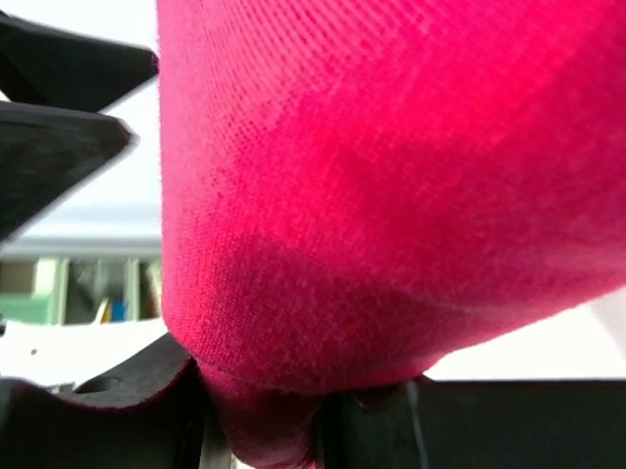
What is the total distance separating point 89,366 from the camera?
1.551 ft

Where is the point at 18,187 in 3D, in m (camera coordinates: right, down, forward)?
(-0.105, -0.017, 0.172)

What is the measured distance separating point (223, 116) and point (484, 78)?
0.031 m

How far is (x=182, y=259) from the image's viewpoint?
0.237 ft

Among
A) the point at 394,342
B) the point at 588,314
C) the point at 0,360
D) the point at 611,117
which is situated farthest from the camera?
the point at 0,360

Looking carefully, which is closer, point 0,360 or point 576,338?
point 576,338

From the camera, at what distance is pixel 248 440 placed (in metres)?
0.091

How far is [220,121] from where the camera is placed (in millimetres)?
63

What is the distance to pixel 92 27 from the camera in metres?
0.511

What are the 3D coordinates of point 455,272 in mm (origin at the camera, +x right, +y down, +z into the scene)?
(19, 5, 68)

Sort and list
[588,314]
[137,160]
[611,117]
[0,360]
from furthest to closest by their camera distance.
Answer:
[137,160], [0,360], [588,314], [611,117]

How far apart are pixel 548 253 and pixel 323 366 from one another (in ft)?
0.115

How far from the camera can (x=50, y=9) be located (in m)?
0.485

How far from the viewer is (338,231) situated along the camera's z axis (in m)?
0.065

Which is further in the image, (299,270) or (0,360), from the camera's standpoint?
(0,360)

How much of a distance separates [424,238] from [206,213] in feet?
0.096

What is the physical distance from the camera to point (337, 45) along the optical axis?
0.181 ft

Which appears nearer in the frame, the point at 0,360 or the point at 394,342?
the point at 394,342

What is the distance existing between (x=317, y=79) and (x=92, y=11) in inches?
21.22

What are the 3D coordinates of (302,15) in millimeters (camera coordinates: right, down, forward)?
(-1, -25, 55)

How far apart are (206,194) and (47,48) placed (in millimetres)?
219

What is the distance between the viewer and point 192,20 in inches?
2.36

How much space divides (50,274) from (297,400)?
2.217m
